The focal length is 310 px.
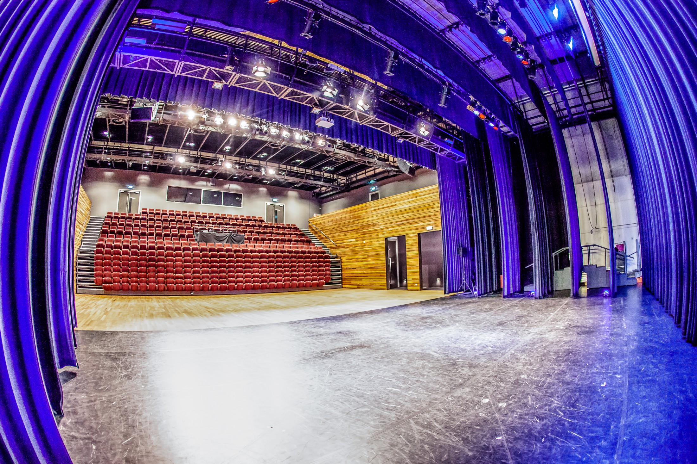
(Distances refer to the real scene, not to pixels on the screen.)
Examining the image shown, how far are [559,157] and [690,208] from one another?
451cm

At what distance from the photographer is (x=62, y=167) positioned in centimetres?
248

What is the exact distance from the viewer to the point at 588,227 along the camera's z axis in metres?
8.99

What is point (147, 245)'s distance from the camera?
1060 centimetres

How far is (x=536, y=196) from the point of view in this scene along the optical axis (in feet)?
26.0

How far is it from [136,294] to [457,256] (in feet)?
33.9

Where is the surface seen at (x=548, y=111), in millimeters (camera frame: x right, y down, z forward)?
(4189, -2532, 6594)

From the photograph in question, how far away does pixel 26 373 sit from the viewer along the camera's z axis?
1216mm

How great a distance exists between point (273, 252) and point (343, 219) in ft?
12.5

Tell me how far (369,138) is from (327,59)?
3297 millimetres

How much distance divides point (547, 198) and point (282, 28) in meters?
8.51

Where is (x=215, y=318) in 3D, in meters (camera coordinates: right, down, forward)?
(-2.30, 1.51, 5.45)

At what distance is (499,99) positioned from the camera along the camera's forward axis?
7.10 metres

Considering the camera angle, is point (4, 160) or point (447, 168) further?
point (447, 168)

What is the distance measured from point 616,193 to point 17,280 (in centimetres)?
1160

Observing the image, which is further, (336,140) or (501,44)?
(336,140)

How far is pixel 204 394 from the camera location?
6.59 ft

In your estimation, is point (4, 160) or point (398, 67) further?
point (398, 67)

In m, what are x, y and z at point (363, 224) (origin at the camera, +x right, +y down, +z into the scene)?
(0.66, -0.34, 13.87)

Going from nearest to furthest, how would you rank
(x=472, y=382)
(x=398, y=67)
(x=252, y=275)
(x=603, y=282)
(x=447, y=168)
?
(x=472, y=382), (x=398, y=67), (x=603, y=282), (x=447, y=168), (x=252, y=275)

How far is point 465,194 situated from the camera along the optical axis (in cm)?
1008

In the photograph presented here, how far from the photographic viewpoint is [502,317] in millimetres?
4902

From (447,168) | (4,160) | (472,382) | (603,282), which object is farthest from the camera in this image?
(447,168)
